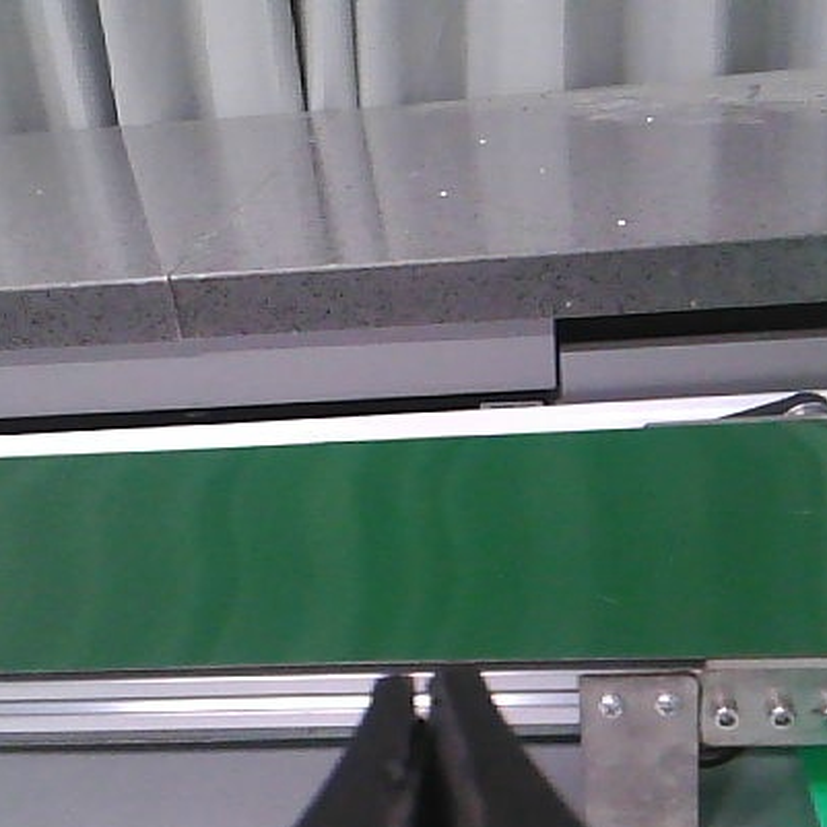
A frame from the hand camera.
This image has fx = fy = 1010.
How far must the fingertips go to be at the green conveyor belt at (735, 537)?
around 248 mm
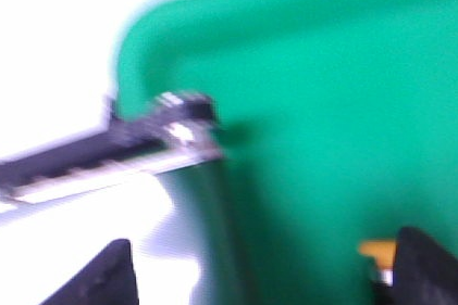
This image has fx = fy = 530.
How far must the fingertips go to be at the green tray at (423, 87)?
around 195 mm
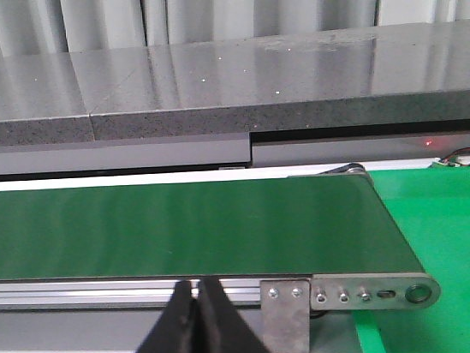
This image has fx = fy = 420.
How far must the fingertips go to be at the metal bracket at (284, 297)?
around 191 mm
